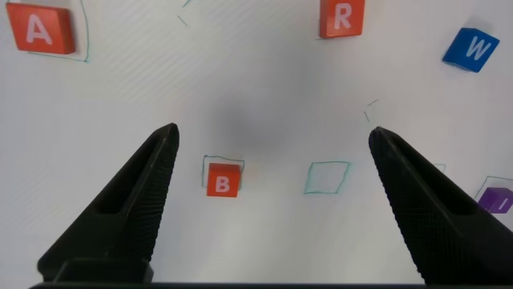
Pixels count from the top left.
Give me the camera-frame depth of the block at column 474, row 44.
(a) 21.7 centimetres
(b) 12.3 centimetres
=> a
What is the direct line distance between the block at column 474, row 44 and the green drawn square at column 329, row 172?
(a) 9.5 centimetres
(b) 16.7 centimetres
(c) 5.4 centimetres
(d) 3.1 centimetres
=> b
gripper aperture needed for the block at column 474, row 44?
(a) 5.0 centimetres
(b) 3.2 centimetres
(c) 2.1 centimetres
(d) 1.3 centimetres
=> b
